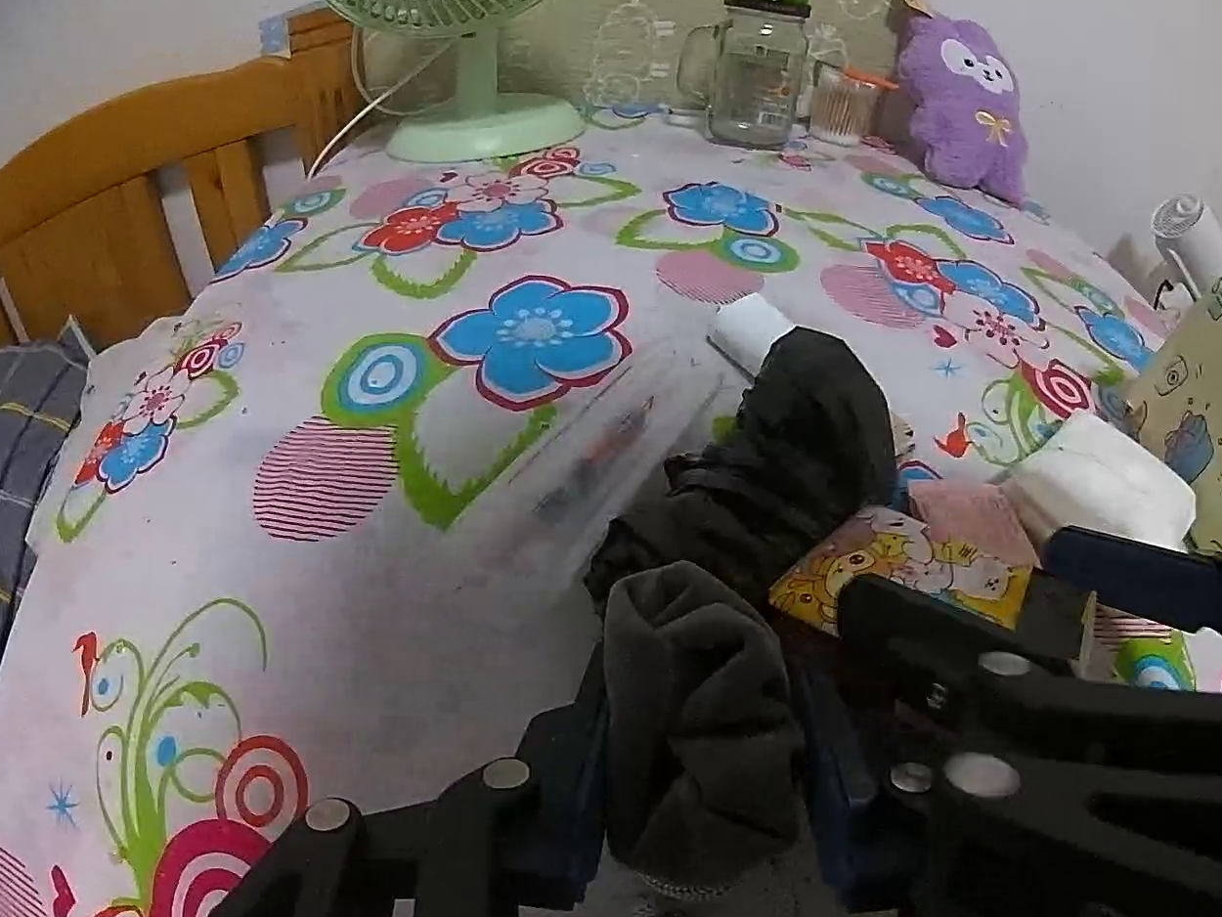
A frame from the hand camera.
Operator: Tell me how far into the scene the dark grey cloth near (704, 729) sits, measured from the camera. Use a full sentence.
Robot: From the lens, the dark grey cloth near (704, 729) is about 3.6 inches away.
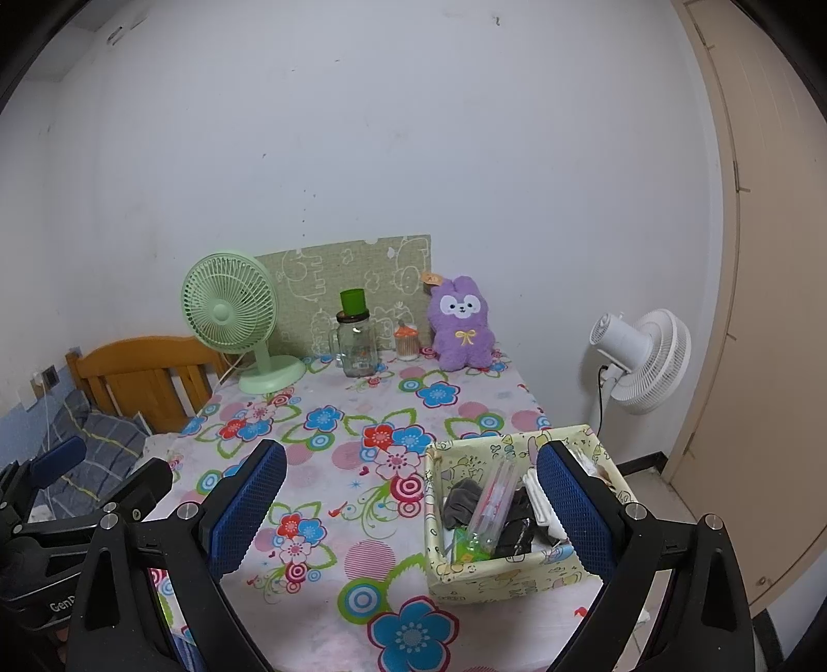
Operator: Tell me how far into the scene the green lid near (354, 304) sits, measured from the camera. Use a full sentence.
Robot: From the lens, the green lid near (354, 304) is about 25.1 inches away.
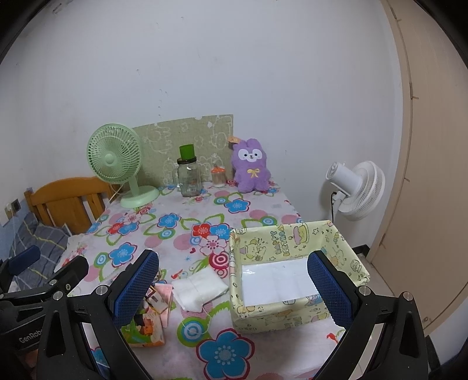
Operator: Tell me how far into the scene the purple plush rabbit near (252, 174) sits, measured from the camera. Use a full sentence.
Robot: From the lens, the purple plush rabbit near (252, 174) is about 25.1 inches away.
